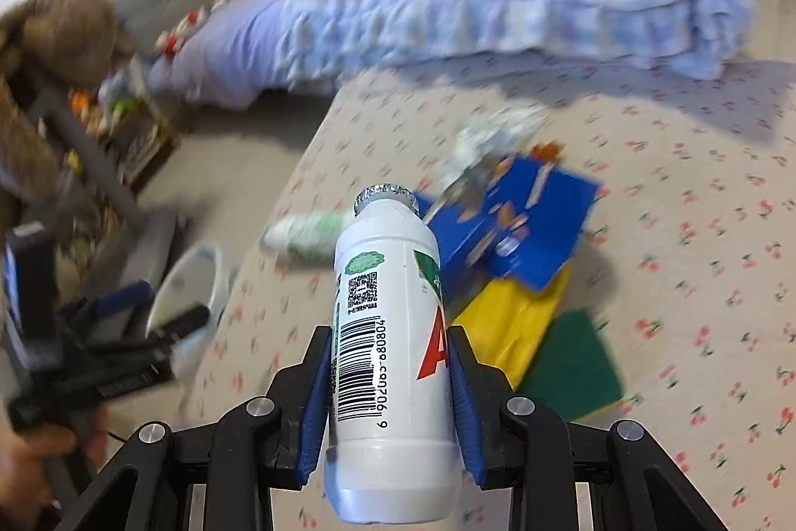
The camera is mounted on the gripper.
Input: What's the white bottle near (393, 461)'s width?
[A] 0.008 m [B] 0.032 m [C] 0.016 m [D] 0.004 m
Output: [B] 0.032 m
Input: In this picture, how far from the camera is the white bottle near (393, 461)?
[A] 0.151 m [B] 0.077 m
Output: [B] 0.077 m
